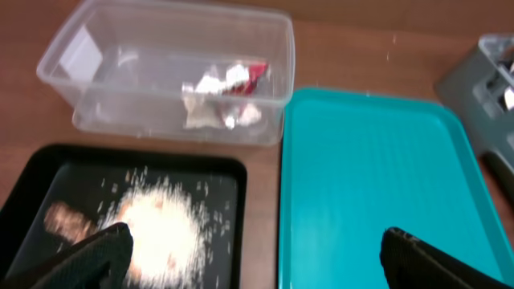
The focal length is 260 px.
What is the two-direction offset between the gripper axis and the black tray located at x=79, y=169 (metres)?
It's 0.244 metres to the left and 0.113 metres down.
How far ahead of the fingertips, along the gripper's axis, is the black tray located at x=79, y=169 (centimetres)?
Close to 23.0 centimetres.
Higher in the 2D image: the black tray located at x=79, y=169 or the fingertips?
The black tray located at x=79, y=169 is higher in the 2D image.
